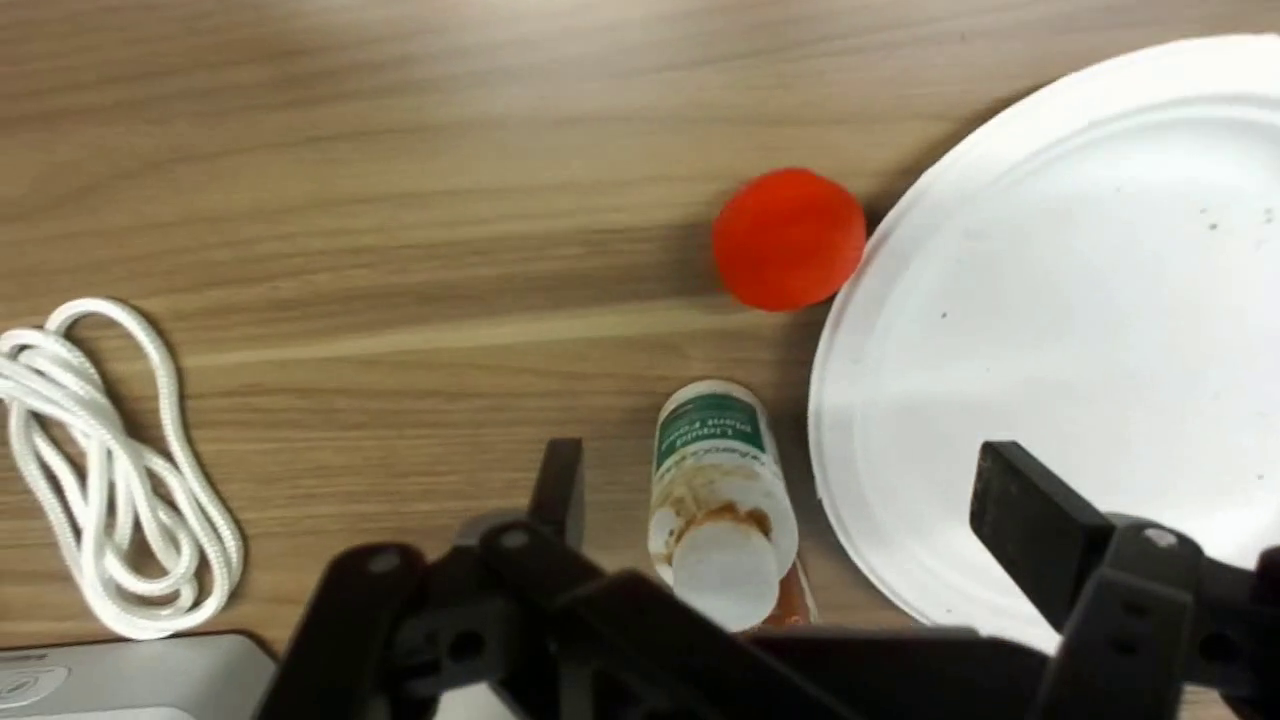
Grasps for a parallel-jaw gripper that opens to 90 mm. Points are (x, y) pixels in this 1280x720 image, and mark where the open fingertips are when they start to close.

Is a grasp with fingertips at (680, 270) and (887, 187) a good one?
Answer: Yes

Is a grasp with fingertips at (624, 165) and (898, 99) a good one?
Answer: No

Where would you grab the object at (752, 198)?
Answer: [[698, 301], [869, 162]]

